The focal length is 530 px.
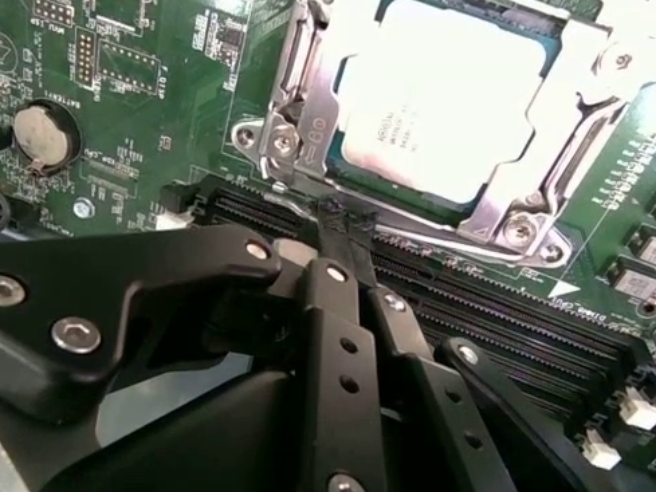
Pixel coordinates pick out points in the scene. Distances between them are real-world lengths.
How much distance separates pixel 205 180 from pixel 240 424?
0.104 m

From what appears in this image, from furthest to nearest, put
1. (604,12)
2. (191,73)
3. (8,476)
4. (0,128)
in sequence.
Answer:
(0,128), (191,73), (604,12), (8,476)

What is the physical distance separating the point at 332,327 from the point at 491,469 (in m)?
0.034

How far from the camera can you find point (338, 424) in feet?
0.238

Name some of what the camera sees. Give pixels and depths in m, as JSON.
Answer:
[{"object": "cpu cover", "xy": [315, 87], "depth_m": 0.141}, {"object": "green motherboard", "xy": [149, 47], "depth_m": 0.153}]

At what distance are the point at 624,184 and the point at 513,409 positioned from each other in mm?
72

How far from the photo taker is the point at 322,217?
15.1 cm

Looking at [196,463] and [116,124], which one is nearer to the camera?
[196,463]

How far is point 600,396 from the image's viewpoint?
0.531 feet

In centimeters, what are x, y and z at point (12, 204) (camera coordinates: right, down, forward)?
(-11.6, -1.6, 18.9)

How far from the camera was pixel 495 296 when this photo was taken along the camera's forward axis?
0.536 ft

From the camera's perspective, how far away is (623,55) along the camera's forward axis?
0.125 meters

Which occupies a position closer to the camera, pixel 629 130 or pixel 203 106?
pixel 629 130

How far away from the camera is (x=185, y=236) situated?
3.97 inches

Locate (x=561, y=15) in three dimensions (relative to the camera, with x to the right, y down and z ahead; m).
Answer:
(0.052, -0.051, 0.124)

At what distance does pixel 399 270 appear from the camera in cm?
16.5

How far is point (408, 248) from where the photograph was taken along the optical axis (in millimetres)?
164

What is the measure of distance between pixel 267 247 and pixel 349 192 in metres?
0.048
